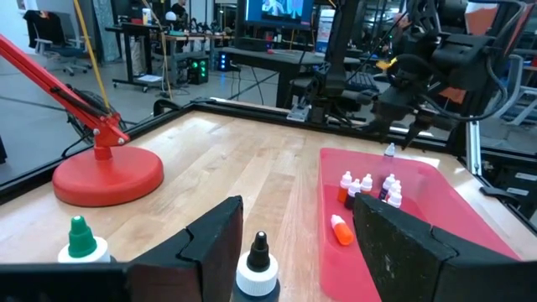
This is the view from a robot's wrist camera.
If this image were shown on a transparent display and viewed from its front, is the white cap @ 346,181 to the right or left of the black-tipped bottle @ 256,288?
right
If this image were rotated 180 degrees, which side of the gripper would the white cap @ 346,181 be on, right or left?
left
